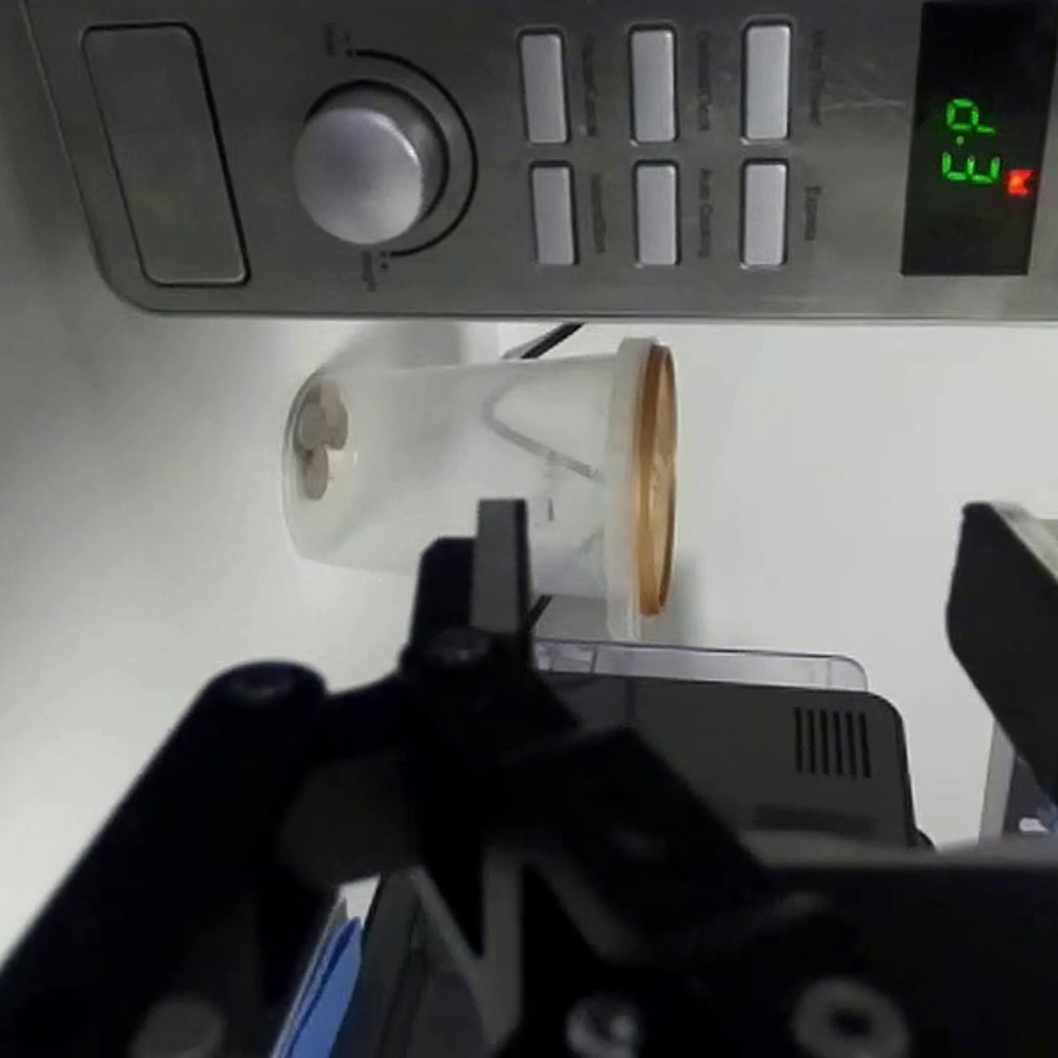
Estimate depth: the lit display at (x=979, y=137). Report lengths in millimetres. 244 millimetres
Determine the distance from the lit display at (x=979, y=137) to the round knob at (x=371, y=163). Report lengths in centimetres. 11.9 centimetres
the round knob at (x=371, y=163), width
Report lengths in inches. 1.3 inches
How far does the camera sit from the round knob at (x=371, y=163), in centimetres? 26.6 centimetres
